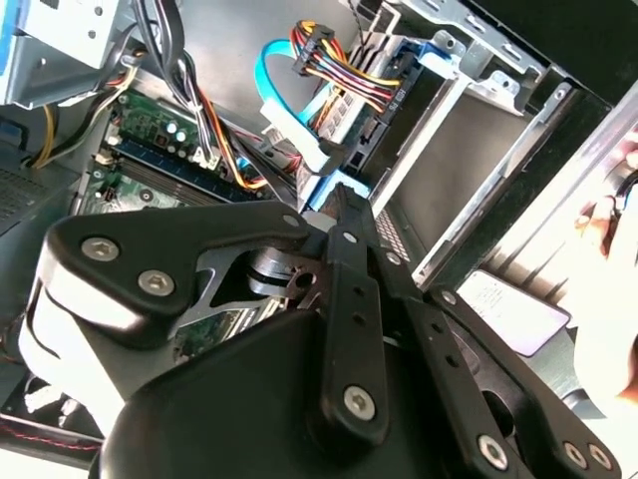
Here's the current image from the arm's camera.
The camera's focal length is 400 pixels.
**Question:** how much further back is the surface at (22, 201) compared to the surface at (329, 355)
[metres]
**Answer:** 0.219 m.

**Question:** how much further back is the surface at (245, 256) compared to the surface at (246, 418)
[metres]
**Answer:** 0.051 m.

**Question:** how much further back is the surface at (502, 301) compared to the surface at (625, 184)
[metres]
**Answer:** 0.064 m.

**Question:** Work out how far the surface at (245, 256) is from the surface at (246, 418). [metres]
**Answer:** 0.056 m.

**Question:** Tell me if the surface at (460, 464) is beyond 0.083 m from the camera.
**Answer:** No.

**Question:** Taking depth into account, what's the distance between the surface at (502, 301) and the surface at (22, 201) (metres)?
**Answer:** 0.470 m.

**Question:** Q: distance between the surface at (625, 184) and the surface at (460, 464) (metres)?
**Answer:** 0.435 m.

